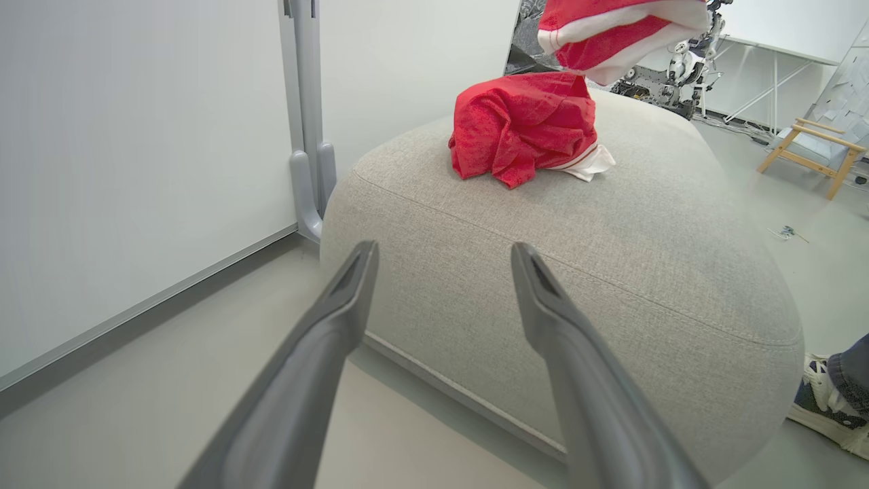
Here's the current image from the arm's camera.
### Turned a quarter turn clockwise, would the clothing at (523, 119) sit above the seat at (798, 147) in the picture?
yes

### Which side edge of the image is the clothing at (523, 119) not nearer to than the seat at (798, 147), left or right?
right

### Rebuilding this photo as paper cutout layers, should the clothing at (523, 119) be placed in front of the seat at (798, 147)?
yes

